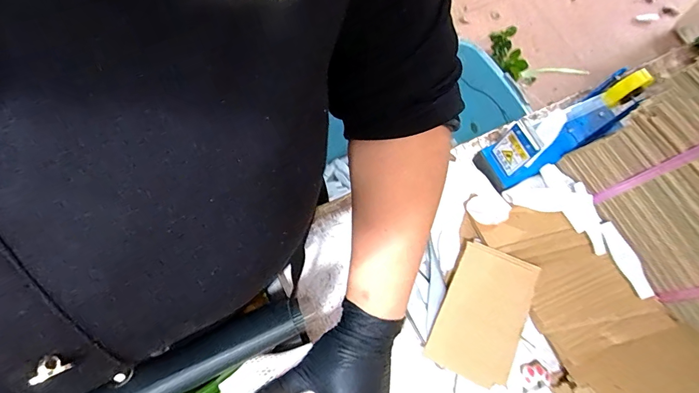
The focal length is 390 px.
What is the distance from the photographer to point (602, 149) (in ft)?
1.474

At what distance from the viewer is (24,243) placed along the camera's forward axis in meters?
0.125

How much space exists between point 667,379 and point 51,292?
0.528 metres

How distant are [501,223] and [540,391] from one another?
0.195 m

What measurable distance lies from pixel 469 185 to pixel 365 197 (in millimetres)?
274

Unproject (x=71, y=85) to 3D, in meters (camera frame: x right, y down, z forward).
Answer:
(-0.081, -0.032, 0.114)

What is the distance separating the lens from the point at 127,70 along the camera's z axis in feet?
0.388

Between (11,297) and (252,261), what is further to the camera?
(252,261)

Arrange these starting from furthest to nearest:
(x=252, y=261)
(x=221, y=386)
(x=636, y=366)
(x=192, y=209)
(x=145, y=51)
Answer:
(x=636, y=366) > (x=221, y=386) > (x=252, y=261) > (x=192, y=209) > (x=145, y=51)

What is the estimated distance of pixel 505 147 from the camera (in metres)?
0.488

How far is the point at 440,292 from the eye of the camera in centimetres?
46.7

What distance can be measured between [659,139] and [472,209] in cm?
20.6

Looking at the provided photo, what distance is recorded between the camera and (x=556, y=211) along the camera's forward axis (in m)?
0.484

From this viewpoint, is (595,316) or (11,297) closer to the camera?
(11,297)

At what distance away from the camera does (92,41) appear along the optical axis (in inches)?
4.38

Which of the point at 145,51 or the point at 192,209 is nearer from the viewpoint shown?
the point at 145,51

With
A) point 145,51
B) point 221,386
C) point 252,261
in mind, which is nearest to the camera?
point 145,51

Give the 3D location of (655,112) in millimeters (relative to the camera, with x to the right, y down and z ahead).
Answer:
(286, -79, 368)

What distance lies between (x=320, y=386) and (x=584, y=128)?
48.8cm

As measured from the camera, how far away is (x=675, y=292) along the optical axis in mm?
438

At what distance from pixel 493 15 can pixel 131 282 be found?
90.53 inches

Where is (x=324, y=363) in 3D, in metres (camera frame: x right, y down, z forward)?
(-0.020, 0.138, 0.326)

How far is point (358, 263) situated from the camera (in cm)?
32.7
